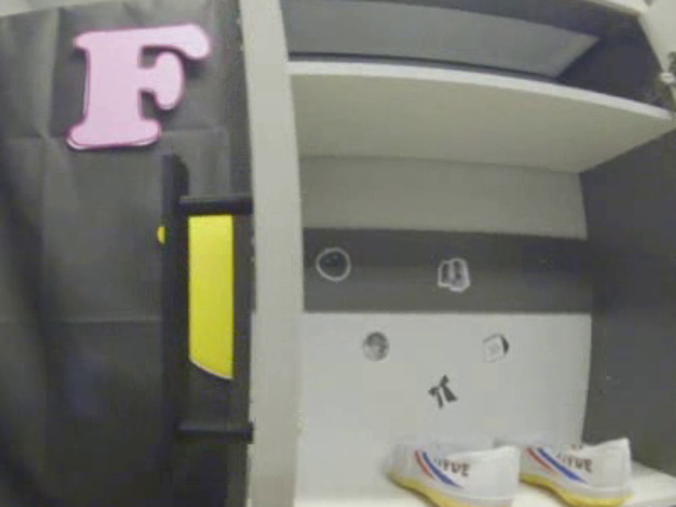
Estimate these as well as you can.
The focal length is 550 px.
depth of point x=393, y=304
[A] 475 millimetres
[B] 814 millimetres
B
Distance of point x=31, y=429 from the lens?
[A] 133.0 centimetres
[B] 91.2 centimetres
B
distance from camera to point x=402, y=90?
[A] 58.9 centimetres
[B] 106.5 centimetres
A
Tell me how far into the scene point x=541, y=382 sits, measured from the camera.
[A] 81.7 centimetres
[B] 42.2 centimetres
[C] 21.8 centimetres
A
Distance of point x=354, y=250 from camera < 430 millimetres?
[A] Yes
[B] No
B
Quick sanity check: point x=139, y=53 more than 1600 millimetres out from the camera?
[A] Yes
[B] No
B
